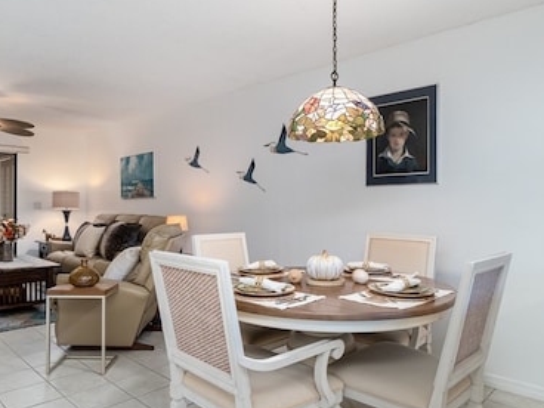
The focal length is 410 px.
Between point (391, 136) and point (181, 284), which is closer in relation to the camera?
point (181, 284)

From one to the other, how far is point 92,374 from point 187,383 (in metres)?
1.40

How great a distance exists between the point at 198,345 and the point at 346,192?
2.19 m

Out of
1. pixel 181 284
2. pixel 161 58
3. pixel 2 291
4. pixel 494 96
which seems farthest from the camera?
pixel 2 291

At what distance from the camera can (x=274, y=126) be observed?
13.3ft

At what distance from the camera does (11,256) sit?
441cm

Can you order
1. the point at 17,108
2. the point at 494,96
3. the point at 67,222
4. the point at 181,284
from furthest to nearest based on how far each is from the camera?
the point at 67,222, the point at 17,108, the point at 494,96, the point at 181,284

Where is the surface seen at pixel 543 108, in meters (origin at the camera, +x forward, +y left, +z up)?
(2.56, -1.64, 0.58)

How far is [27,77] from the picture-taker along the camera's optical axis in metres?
3.88

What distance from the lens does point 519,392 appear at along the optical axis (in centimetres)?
263

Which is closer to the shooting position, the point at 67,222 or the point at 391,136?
the point at 391,136

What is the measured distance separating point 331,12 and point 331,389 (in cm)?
222

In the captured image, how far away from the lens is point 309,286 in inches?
83.7

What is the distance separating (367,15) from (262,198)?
2.02 metres

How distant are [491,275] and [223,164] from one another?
3311mm

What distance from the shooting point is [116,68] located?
12.1 feet

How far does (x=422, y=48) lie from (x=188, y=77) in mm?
2119

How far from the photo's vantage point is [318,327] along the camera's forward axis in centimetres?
159

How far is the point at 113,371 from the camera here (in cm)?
279

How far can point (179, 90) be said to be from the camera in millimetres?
4449

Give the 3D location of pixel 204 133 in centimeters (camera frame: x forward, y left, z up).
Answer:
(480, 80, 82)

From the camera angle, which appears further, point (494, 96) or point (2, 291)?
point (2, 291)

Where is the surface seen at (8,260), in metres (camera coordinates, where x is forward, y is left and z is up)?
(4.36, 2.88, -0.62)
